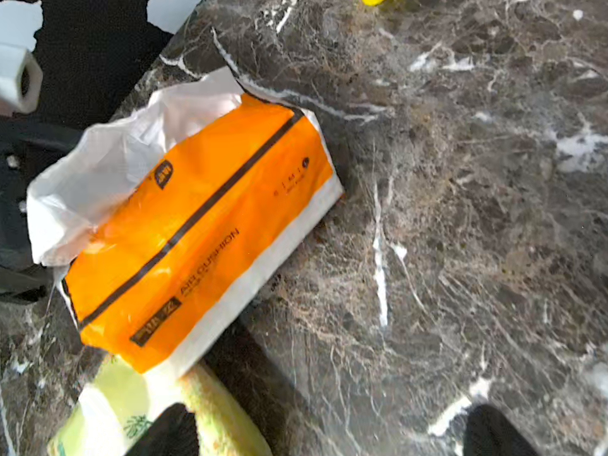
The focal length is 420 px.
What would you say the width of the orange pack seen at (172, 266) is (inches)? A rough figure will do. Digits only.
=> 3
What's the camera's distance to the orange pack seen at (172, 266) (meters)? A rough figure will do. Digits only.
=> 0.21
